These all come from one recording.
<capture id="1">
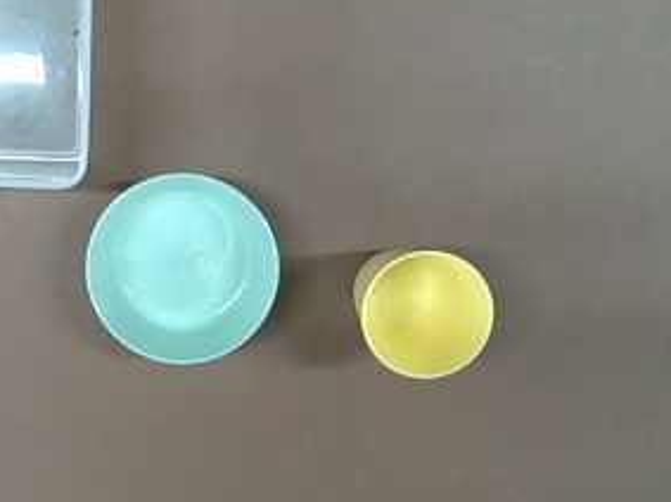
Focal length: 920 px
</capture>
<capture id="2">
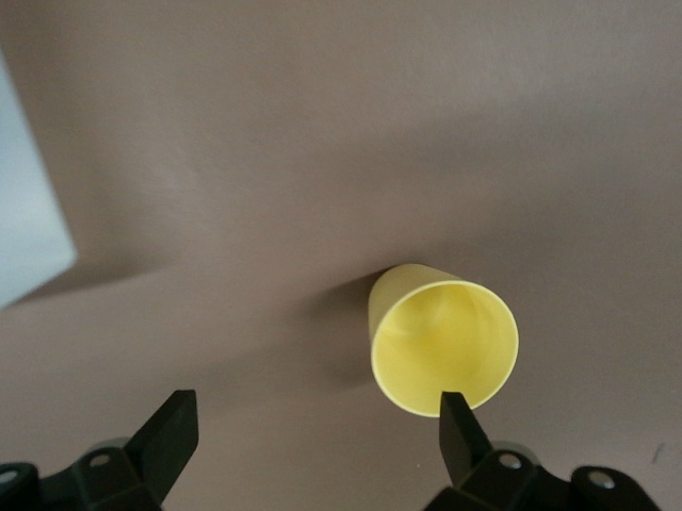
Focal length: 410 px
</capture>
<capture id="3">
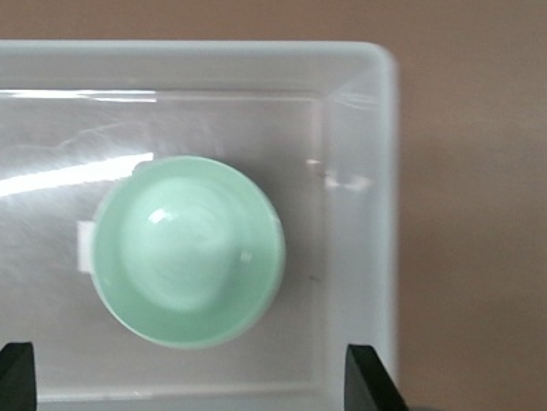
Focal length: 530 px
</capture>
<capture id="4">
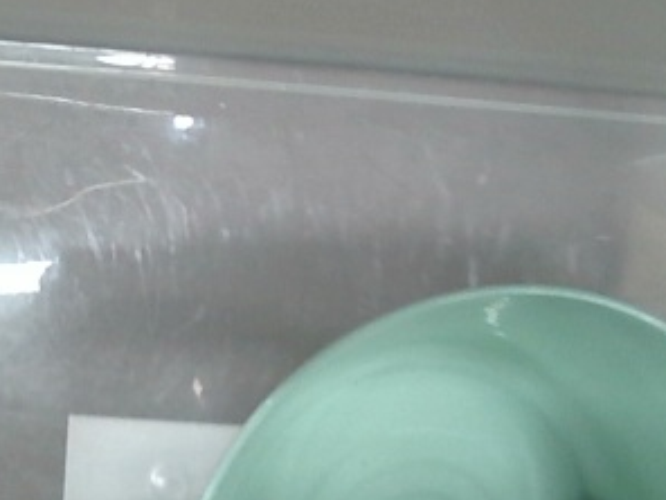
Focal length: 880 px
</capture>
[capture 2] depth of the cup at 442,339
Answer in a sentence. The image puts the cup at 442,339 at a depth of 27.0 cm.
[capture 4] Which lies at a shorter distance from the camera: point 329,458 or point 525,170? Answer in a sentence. Between point 329,458 and point 525,170, the one that comes first in depth is point 329,458.
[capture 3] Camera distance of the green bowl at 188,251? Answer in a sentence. The green bowl at 188,251 has a depth from the camera of 37.7 cm.
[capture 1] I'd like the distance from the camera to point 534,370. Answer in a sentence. From where the picture was taken, point 534,370 is about 65.4 cm away.
